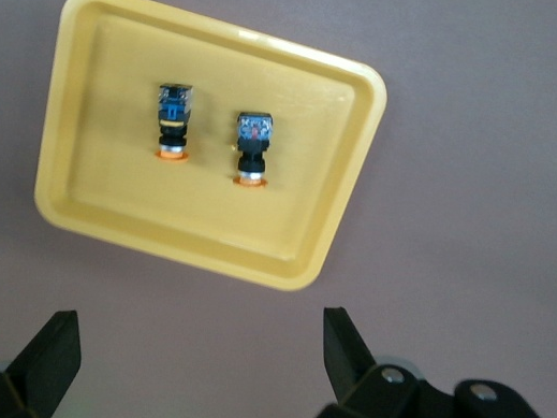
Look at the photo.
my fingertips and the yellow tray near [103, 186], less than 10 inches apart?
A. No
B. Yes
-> A
